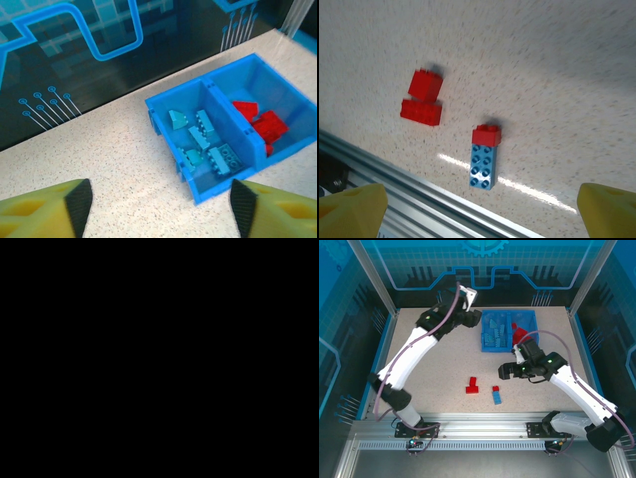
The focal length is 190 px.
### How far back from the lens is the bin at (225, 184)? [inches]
It's 15.0 inches away.

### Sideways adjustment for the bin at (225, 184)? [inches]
That's 5.0 inches to the right.

